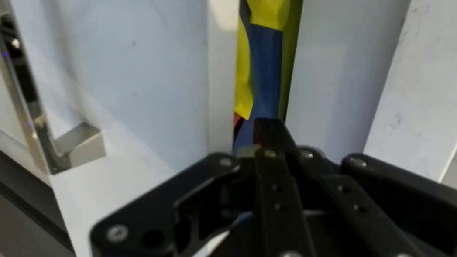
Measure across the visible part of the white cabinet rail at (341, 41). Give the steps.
Physical span ≈ 5.3 cm
Endpoints: (300, 28), (392, 57)
Span in the image = sqrt((392 - 300)^2 + (57 - 28)^2) = 96 px
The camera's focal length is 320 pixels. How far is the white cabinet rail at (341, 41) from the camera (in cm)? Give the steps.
Depth = focal length * physical span / span in the image = 320 * 5.3 / 96 = 17.7 cm
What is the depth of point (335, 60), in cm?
19.3
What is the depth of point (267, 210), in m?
0.088
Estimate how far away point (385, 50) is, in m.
0.174
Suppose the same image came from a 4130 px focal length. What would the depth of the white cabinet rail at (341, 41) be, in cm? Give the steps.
Depth = focal length * physical span / span in the image = 4130 * 5.3 / 96 = 228.0 cm
